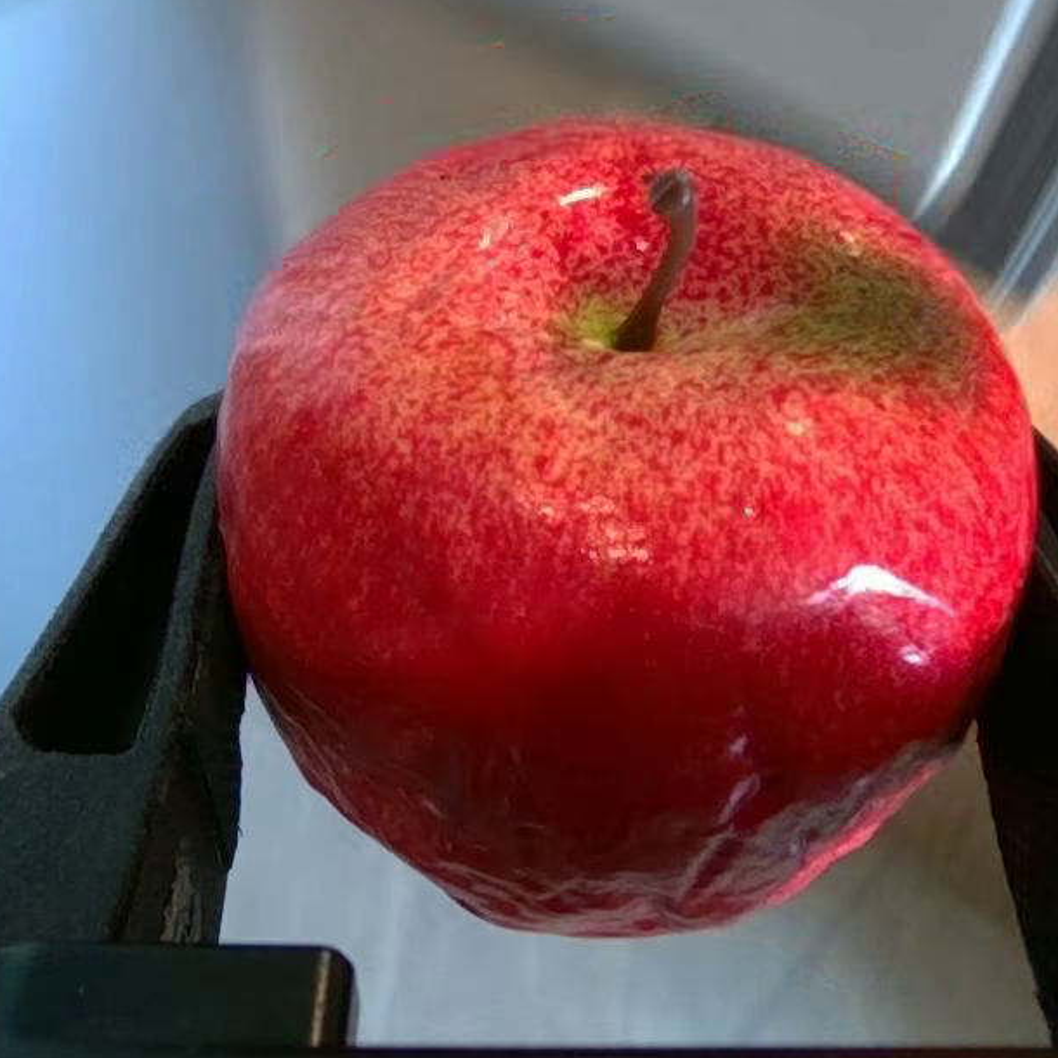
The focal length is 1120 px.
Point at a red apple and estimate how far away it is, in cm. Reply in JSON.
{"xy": [623, 574], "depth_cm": 7.1}
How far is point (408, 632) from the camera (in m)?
0.074
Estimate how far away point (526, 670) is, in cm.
7.2
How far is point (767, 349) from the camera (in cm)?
8.5
